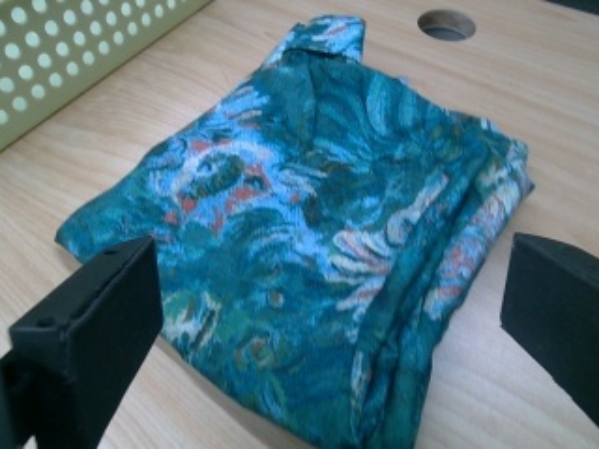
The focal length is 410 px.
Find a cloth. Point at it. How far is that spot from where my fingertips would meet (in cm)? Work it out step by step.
Where the fingertips would meet: pixel (323, 248), depth ≈ 11.2 cm
Cloth: pixel (322, 202), depth ≈ 23.2 cm
Forward = object depth - fingertip depth = 23.2 - 11.2 = 12.0 cm
Right of the fingertips ≈ 0.9 cm
Down from the fingertips ≈ -1.9 cm
Straight-line distance = √(forward² + right² + down²) = √(12.0² + 0.9² + (-1.9)²) = 12.2 cm
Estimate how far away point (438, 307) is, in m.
0.182
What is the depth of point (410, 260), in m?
0.186
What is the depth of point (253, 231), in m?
0.228
